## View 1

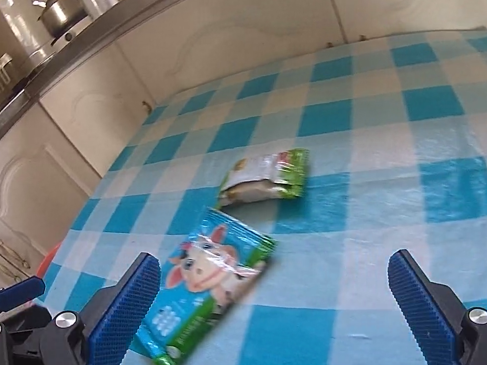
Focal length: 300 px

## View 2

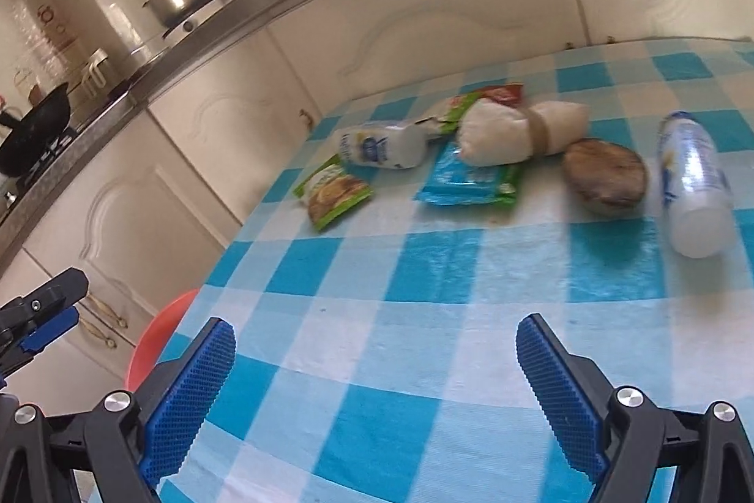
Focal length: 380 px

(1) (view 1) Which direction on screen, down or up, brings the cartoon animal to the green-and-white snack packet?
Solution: Up.
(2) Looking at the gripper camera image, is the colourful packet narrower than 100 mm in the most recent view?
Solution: Yes.
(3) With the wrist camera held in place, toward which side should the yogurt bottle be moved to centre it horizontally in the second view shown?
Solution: Left.
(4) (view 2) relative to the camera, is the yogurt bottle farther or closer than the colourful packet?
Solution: Closer.
